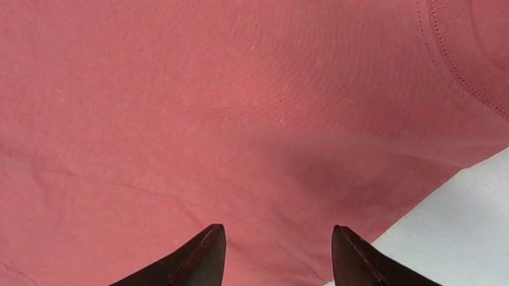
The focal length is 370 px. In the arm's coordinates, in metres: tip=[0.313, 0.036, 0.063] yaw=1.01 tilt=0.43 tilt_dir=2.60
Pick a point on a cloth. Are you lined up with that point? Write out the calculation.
Cloth: at (281, 101)
Where the gripper would land: (279, 174)
Offset right in the picture ≈ 0.001 m
Offset up in the picture ≈ 0.041 m
Picture right, in the arm's axes = (cos(yaw), sin(yaw)) = (cos(1.01), sin(1.01)) = (0.532, 0.847)
Picture up, in the arm's axes = (-sin(yaw), cos(yaw)) = (-0.847, 0.532)
Move = offset right * picture right + offset up * picture up = 0.001 * (0.532, 0.847) + 0.041 * (-0.847, 0.532) = (-0.034, 0.023) m
Goal = tip + move = (0.313, 0.036) + (-0.034, 0.023) = (0.279, 0.059) m
Distance to move = sqrt((-0.034)^2 + 0.023^2) = 0.041 m
Lined up (within 0.02 m)? 0.041 >= 0.02, so no
